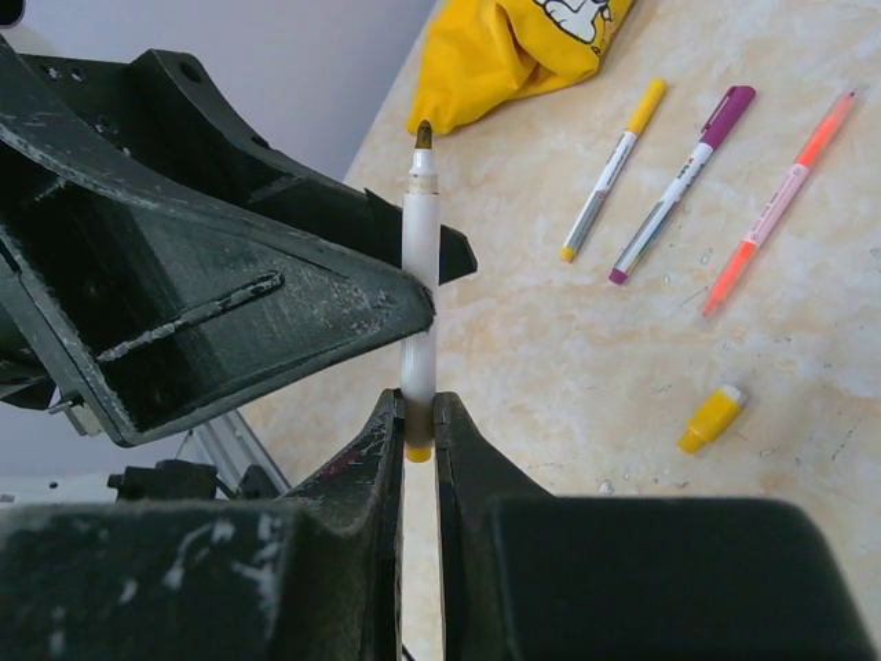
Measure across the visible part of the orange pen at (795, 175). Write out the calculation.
Real size ~ 14.1 cm
Edges: (704, 315), (853, 89)
Size in pixels = sqrt((853 - 704)**2 + (315 - 89)**2) = 271 px
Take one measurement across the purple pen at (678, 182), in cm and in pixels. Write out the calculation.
Real size ~ 14.1 cm
Edges: (610, 280), (747, 85)
Size in pixels = sqrt((747 - 610)**2 + (280 - 85)**2) = 238 px
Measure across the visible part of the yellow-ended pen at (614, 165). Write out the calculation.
Real size ~ 14.2 cm
Edges: (564, 259), (662, 78)
Size in pixels = sqrt((662 - 564)**2 + (259 - 78)**2) = 206 px
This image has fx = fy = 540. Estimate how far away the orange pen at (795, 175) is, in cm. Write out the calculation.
Distance = focal length * real size / size in pixels = 540 * 14.1 / 271 = 28.1 cm
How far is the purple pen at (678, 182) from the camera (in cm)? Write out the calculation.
Distance = focal length * real size / size in pixels = 540 * 14.1 / 238 = 32.0 cm
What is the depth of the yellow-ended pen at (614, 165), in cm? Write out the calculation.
Distance = focal length * real size / size in pixels = 540 * 14.2 / 206 = 37.2 cm
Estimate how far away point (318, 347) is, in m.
0.12
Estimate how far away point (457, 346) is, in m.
0.43
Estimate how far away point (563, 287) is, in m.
0.38
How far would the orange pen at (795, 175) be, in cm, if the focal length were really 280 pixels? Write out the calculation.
Distance = focal length * real size / size in pixels = 280 * 14.1 / 271 = 14.6 cm
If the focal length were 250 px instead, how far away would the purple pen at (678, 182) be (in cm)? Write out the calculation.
Distance = focal length * real size / size in pixels = 250 * 14.1 / 238 = 14.8 cm
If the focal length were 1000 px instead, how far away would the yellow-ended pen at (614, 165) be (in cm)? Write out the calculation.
Distance = focal length * real size / size in pixels = 1000 * 14.2 / 206 = 68.9 cm
